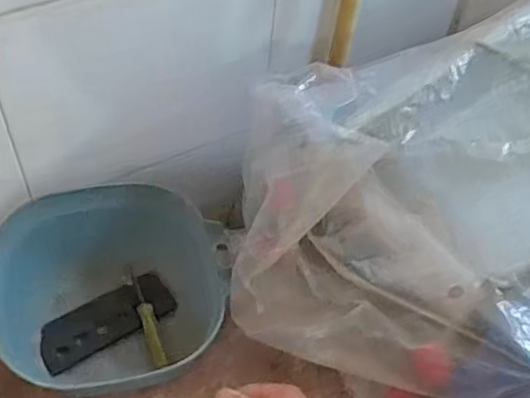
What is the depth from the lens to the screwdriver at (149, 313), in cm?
72.2
